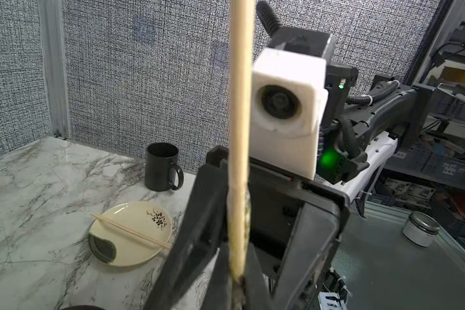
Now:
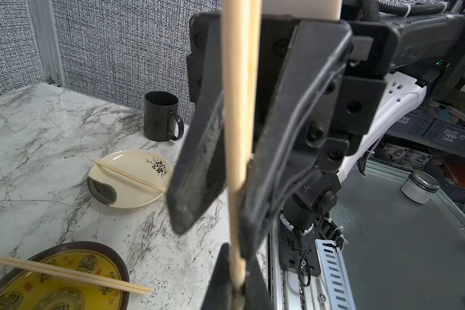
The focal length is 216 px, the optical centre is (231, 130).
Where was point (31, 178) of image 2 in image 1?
[33, 237]
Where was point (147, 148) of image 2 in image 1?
[147, 199]
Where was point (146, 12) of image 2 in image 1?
[150, 71]
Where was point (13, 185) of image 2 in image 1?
[15, 245]
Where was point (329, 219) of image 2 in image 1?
[331, 268]
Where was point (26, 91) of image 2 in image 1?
[34, 146]
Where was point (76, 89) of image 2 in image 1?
[81, 140]
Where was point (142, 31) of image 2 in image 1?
[146, 87]
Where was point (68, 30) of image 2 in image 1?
[78, 88]
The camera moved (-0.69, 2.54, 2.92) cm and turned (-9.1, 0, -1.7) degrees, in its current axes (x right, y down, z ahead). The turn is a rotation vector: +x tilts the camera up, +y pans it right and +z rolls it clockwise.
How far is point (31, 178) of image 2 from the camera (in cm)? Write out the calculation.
Match in image 1: (33, 237)
Lens distortion: small, but non-square pixels can throw off triangulation
Depth: about 37.5 cm
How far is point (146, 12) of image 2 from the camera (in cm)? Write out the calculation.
Match in image 1: (150, 71)
Lens distortion: small, but non-square pixels can throw off triangulation
Depth: about 57.7 cm
